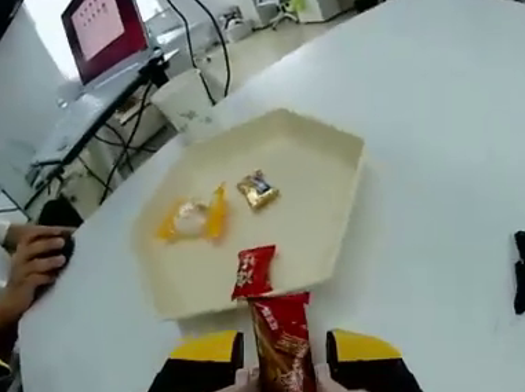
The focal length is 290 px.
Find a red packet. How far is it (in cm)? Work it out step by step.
Pixel: (254, 270)
Edge pixels: (237, 270), (270, 273)
Apparent size = √((270 − 237)² + (273 − 270)²) = 33 px
Physical size ≈ 2.2 cm
Distance from the camera = focal length × physical size / apparent size = 290 × 2.2 / 33 = 19.3 cm
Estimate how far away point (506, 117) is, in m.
0.218
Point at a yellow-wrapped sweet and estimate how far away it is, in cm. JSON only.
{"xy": [196, 218], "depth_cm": 24.1}
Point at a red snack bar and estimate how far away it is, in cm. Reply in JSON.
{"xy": [284, 373], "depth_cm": 10.5}
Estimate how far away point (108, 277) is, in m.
0.264
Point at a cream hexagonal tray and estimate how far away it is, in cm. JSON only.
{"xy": [314, 168], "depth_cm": 25.2}
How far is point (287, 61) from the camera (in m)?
0.475
